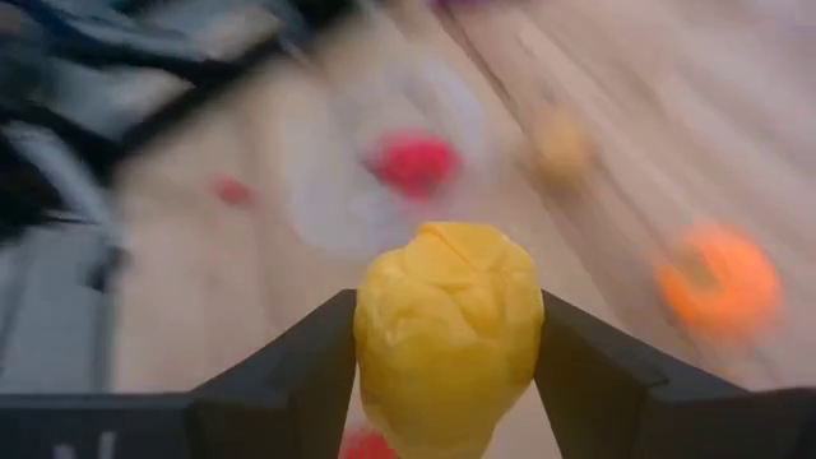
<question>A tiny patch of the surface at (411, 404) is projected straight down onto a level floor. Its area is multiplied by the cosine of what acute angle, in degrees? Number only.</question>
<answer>48</answer>
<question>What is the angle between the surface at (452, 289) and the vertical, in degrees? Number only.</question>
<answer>74</answer>
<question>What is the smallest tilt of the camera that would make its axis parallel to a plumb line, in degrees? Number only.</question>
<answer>34</answer>
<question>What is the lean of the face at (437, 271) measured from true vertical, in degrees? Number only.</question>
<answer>60</answer>
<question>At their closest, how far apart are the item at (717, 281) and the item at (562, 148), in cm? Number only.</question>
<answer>8</answer>
